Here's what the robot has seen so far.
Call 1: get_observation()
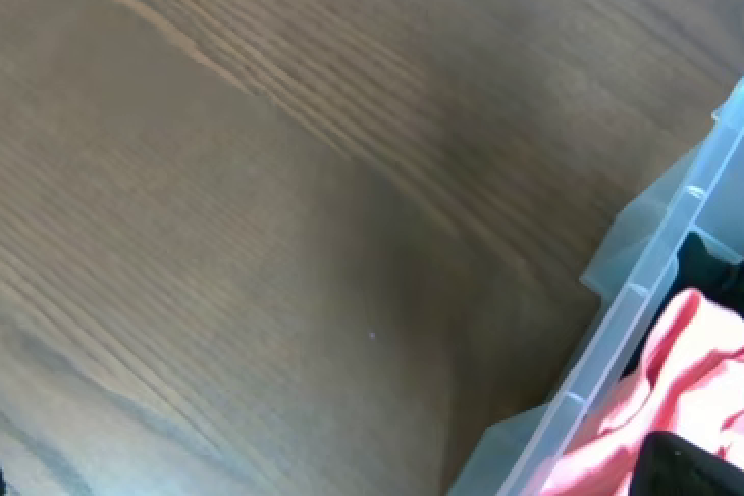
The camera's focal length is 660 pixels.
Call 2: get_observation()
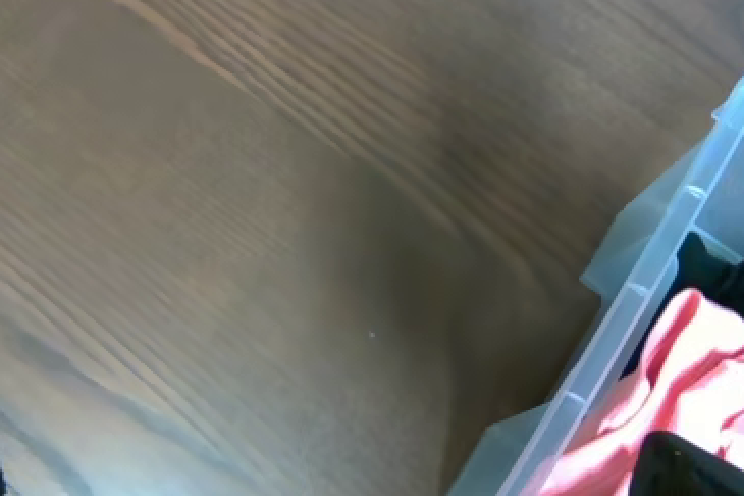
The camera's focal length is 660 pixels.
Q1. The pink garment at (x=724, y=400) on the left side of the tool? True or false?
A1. false

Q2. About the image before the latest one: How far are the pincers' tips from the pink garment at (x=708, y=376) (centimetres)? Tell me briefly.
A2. The distance from the fingertips to the pink garment at (x=708, y=376) is 22.5 cm.

